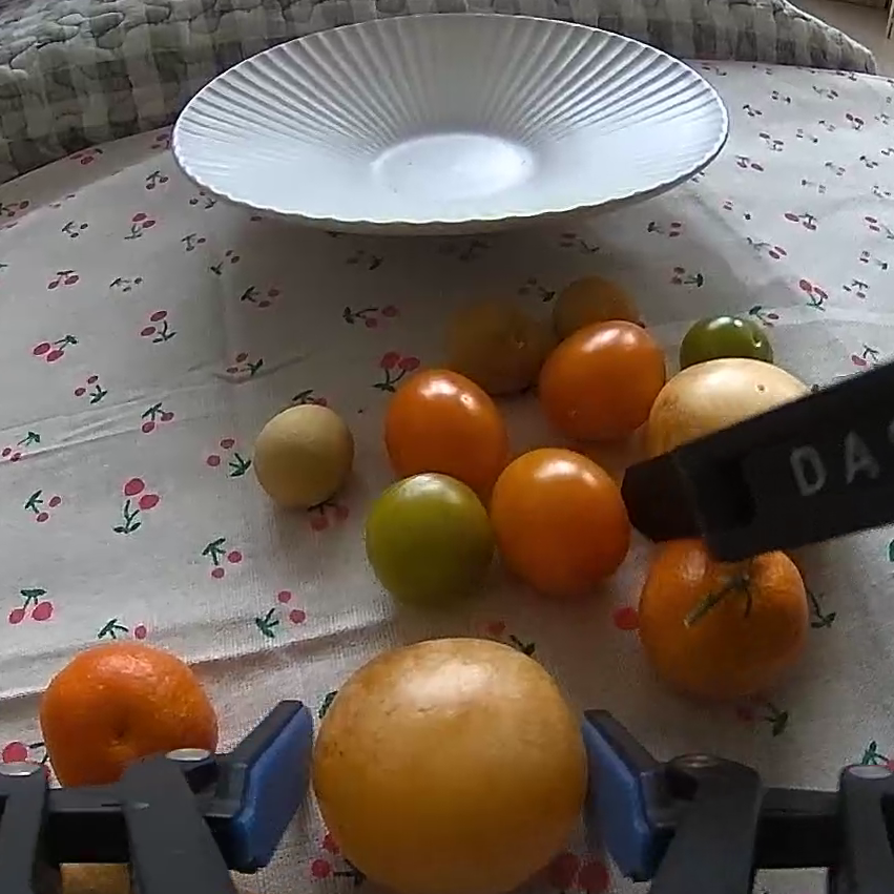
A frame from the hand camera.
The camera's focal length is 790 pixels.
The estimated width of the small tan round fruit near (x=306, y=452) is 3cm.
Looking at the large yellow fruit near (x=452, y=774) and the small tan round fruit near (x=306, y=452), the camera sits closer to the large yellow fruit.
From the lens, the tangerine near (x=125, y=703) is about 14cm away.
